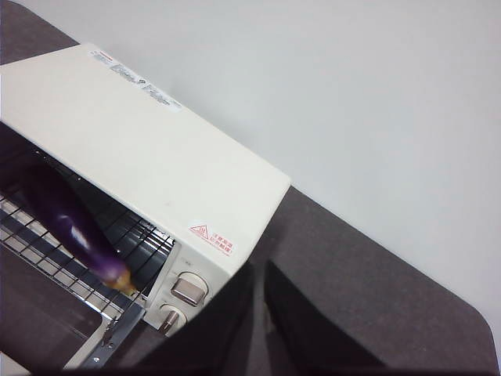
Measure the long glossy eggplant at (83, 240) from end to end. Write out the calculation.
Real size ≈ 19.4 cm
Edges: (26, 167), (122, 291)
Size in the image = sqrt((122 - 26)^2 + (291 - 167)^2) = 157 px
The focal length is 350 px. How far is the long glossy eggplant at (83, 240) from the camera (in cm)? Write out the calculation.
Depth = focal length * real size / size in the image = 350 * 19.4 / 157 = 43.2 cm
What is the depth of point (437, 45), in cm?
60.5
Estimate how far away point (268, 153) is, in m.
0.82
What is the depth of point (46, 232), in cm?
45.0
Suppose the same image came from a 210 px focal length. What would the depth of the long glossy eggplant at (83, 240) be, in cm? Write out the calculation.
Depth = focal length * real size / size in the image = 210 * 19.4 / 157 = 25.9 cm
